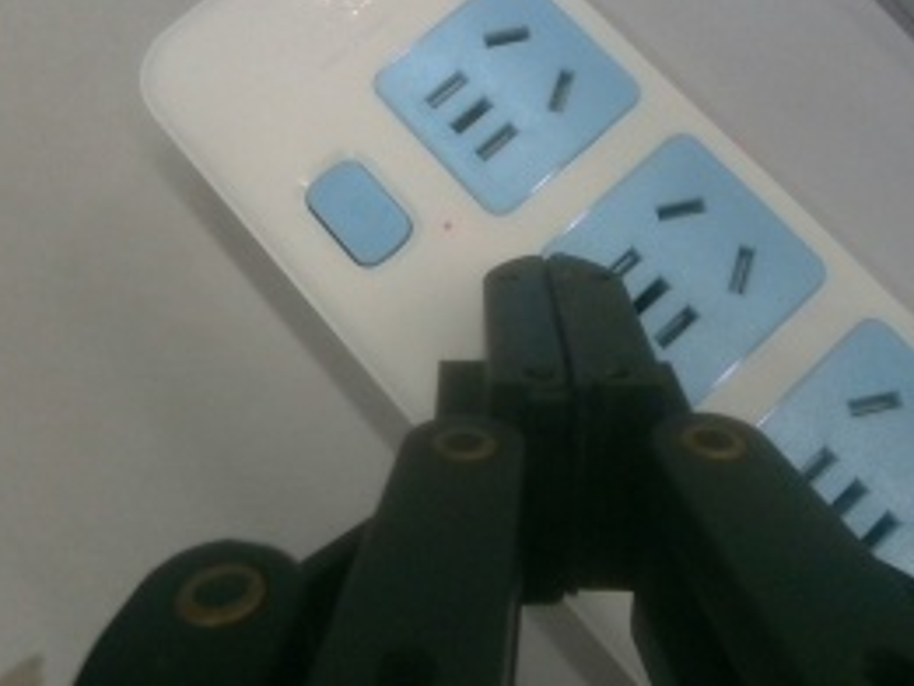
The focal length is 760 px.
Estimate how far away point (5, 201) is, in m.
0.159
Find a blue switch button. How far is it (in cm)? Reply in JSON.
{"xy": [362, 211], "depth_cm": 12.6}
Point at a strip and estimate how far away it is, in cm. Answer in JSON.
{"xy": [264, 40], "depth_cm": 13.4}
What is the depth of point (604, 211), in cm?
12.5
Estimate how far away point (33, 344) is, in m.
0.153
